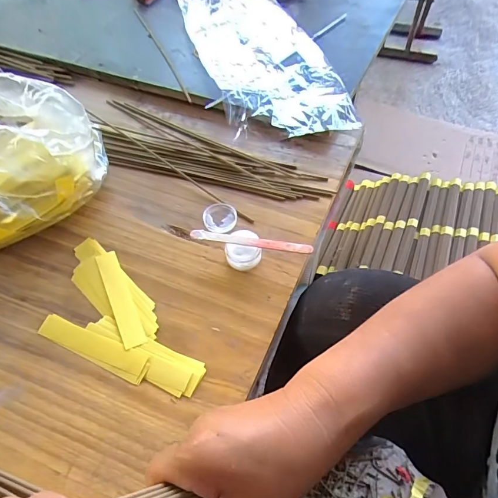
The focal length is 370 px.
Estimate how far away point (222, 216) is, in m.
0.415
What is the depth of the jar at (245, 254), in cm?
37.9
